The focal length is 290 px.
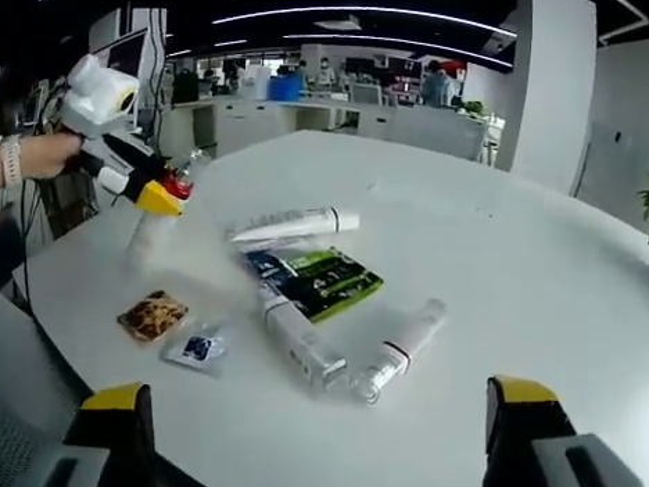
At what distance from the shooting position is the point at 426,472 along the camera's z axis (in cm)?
14.9

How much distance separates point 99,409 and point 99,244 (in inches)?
16.28

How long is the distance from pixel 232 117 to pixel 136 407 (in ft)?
10.10

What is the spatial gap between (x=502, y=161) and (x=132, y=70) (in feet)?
9.43

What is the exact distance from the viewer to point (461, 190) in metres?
0.65

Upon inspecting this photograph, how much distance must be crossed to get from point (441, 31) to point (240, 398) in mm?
5834

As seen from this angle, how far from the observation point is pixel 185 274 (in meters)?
0.32

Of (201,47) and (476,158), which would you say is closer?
(476,158)

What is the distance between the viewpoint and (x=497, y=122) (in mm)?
3984

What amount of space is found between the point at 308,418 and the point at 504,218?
0.56m

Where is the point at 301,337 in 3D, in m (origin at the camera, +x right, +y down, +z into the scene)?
(-0.018, 0.074, 0.222)

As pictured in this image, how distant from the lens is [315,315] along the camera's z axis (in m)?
0.28

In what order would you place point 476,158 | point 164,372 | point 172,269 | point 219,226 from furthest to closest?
point 476,158 > point 219,226 > point 172,269 > point 164,372

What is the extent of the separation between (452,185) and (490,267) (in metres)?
0.37

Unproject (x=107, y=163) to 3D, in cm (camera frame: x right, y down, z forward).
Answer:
(-20.8, -8.0, 21.8)

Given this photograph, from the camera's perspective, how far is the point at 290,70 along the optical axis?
15.934 feet

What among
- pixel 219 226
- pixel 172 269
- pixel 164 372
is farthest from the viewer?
pixel 219 226

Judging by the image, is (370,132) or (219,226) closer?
(219,226)

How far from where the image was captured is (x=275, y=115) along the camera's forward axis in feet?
8.33

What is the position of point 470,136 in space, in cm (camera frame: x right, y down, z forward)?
(60.4, -44.7, 104.7)

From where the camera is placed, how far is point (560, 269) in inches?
15.06

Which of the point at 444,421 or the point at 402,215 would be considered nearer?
the point at 444,421

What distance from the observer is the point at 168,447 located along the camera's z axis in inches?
5.89
